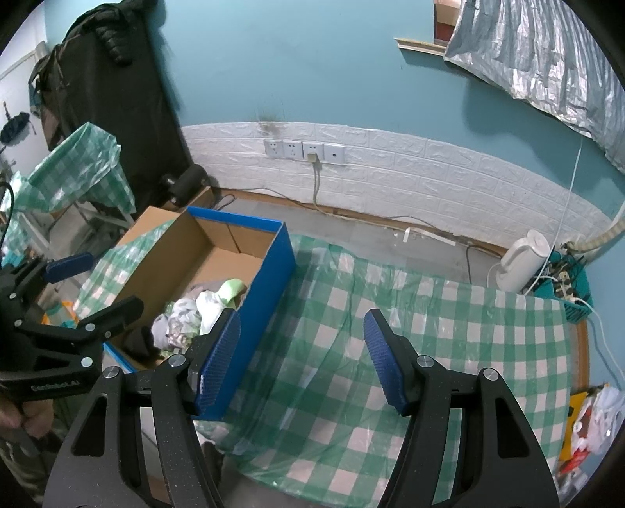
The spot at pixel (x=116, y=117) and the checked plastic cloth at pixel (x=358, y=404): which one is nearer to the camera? The checked plastic cloth at pixel (x=358, y=404)
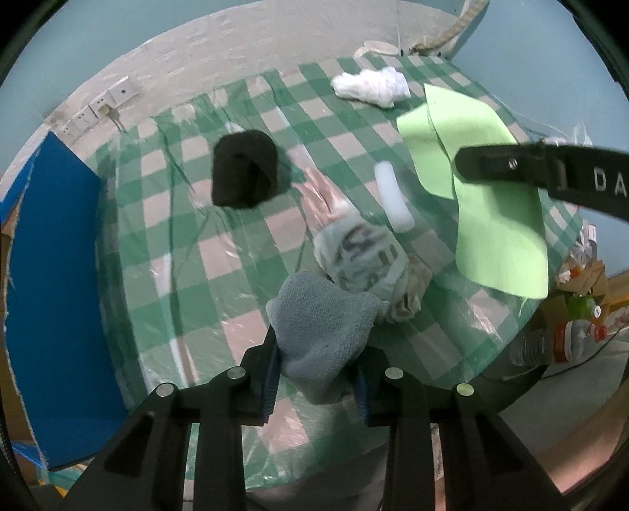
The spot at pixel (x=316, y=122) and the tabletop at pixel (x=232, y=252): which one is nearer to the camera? The tabletop at pixel (x=232, y=252)
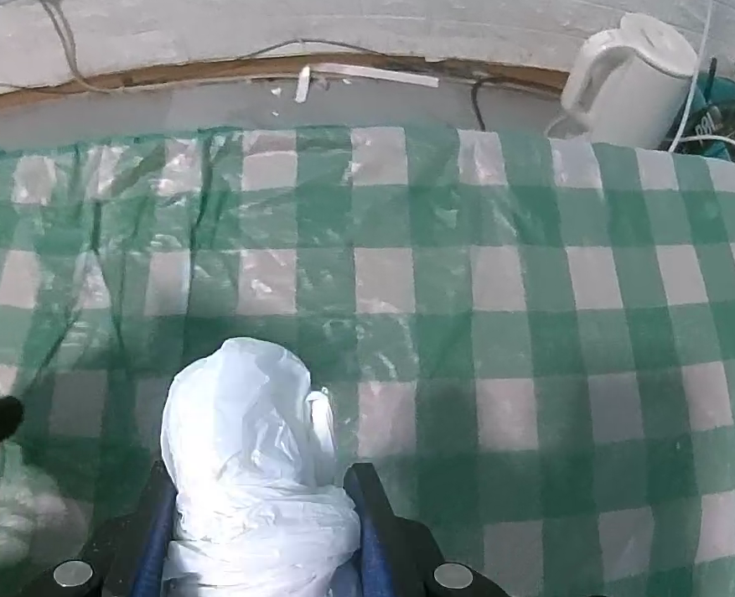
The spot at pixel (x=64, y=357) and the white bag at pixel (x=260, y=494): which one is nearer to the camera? The white bag at pixel (x=260, y=494)
